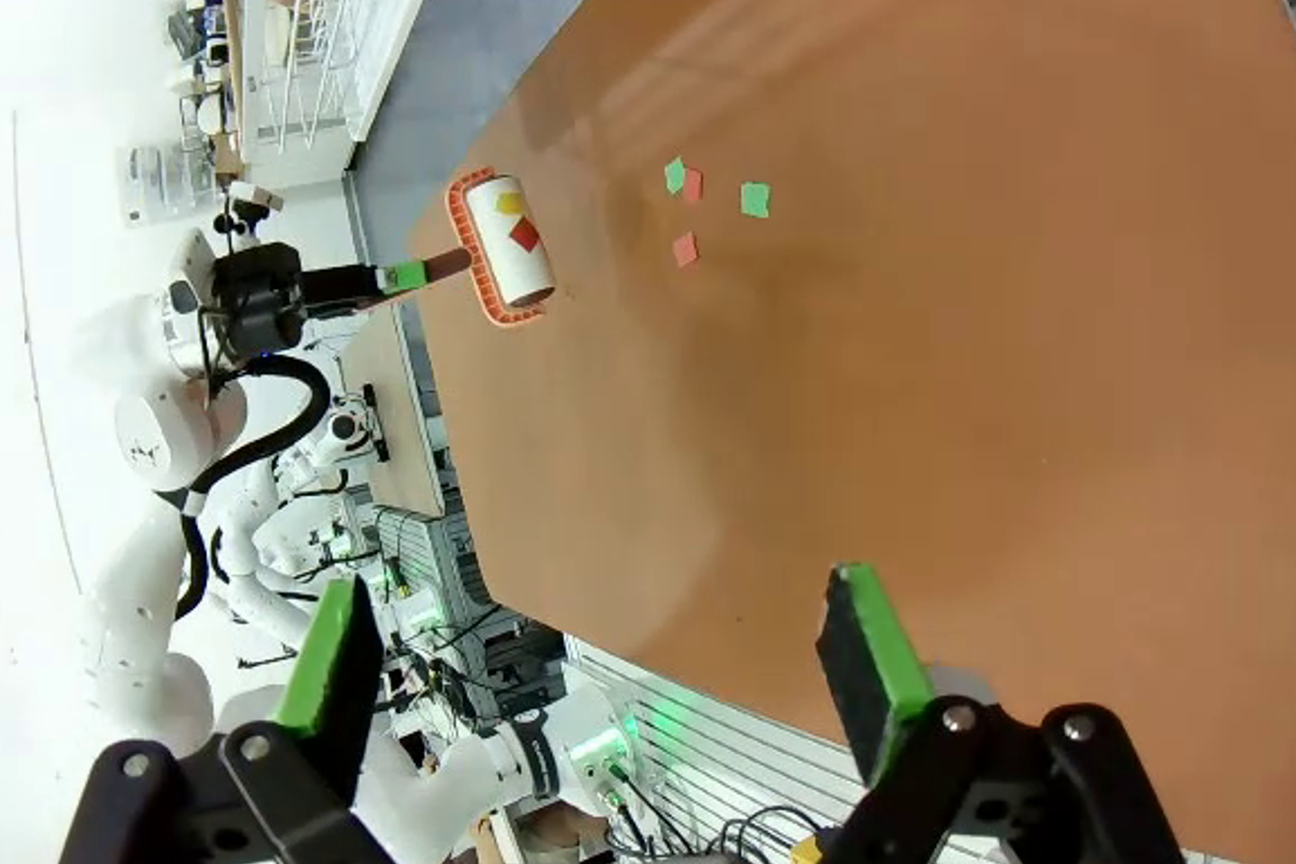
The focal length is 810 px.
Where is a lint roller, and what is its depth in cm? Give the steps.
Position in the image: (497, 247)
Opposite edges: (474, 171), (528, 318)
Span in the image = √((528 − 474)² + (318 − 171)²) = 157 px
Real span ≈ 13.6 cm
Depth = focal length × real span / span in the image = 810 × 13.6 / 157 = 70.2 cm
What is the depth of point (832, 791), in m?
0.69
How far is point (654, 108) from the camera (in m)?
0.57
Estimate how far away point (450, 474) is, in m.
2.23
